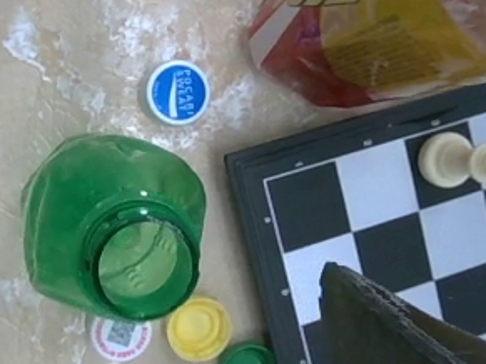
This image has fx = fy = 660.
Q: Hey, can you tell me if the yellow cap located at (197,329) is narrower than 1 cm?
A: no
Q: Toward the yellow cap located at (197,329), how far does the blue cap located at (179,91) need to go in each camera direction: left/right, up/down, forward/back? A rough figure will do.
A: 1 cm to the right, 11 cm down and 2 cm forward
Q: Would you say the blue cap located at (179,91) is narrower than 7 cm?
A: yes
